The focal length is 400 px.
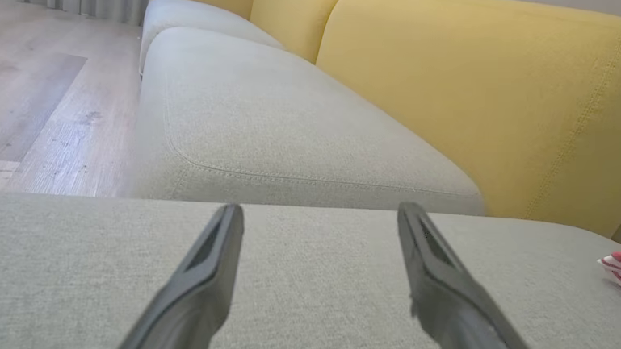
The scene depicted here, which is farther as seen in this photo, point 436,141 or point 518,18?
point 436,141

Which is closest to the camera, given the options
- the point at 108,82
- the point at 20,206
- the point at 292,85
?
the point at 20,206

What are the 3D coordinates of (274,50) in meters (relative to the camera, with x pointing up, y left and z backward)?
(0.416, 0.122, -1.330)

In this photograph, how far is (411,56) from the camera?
1021mm

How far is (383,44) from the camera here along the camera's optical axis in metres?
1.15

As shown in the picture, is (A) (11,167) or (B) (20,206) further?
(A) (11,167)

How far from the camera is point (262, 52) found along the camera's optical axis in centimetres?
119.5

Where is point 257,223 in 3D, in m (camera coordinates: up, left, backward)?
(-0.040, 0.043, -0.317)

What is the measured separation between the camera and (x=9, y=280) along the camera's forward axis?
19.3cm

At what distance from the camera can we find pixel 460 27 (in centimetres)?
88.2

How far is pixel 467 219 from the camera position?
0.47 metres

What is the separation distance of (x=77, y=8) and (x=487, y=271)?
3.54m

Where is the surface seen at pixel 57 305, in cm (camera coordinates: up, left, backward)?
(-6.3, 12.1, -18.5)

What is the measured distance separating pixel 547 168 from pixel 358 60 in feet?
2.47

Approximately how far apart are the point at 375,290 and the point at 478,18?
0.79 meters

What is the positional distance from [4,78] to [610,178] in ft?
6.09

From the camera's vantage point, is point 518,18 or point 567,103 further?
point 518,18

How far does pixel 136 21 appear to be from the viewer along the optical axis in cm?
315.0

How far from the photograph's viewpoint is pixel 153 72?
3.031ft

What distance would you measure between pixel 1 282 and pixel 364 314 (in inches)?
7.55

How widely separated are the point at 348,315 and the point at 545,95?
0.62 meters

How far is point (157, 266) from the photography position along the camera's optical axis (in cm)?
23.1

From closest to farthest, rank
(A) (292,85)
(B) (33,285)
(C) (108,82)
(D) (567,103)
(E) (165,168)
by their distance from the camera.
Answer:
(B) (33,285), (E) (165,168), (D) (567,103), (A) (292,85), (C) (108,82)
